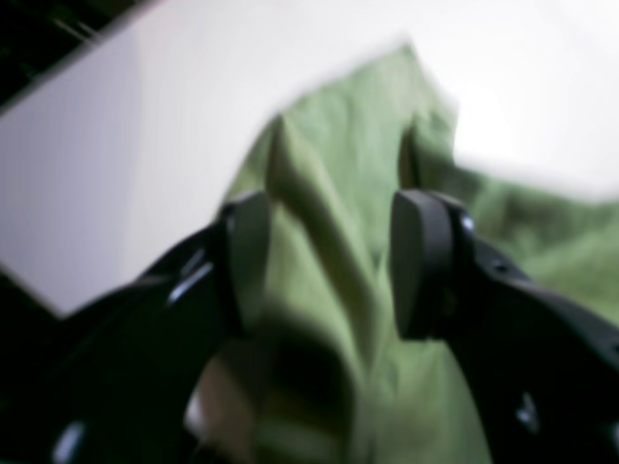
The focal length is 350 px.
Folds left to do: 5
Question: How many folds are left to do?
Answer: 5 folds

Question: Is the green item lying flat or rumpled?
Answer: Rumpled, with folds

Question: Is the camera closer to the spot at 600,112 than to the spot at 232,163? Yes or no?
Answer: no

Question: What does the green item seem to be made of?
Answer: Soft fabric

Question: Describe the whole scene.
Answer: A crumpled green piece of fabric lies on a white surface, seen up close and out of focus. Two dark gripper fingers reach in from the lower left and lower right, in front of the fabric. The area beyond the white surface at the left is dark.

